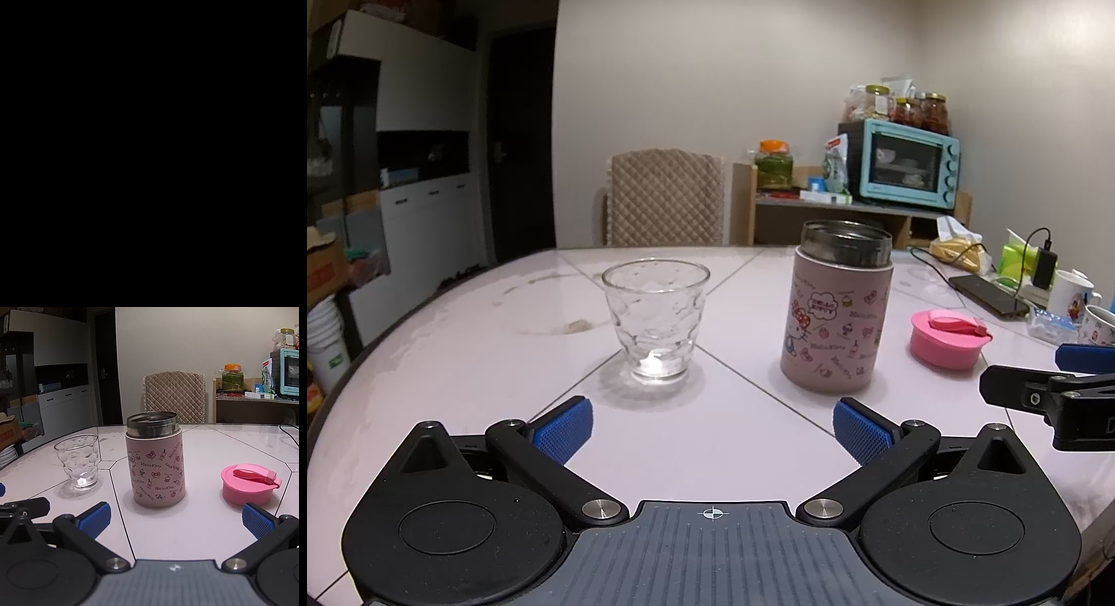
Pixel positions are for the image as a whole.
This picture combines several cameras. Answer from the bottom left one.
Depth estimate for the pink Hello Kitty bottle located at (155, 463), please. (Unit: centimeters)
It's roughly 27.3cm from the lens.

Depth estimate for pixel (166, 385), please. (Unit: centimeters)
It's roughly 132.1cm from the lens.

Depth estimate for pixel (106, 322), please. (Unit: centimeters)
It's roughly 272.8cm from the lens.

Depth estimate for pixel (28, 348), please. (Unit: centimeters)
It's roughly 192.0cm from the lens.

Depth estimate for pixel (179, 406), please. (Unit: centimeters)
It's roughly 133.5cm from the lens.

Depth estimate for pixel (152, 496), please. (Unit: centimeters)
It's roughly 29.4cm from the lens.

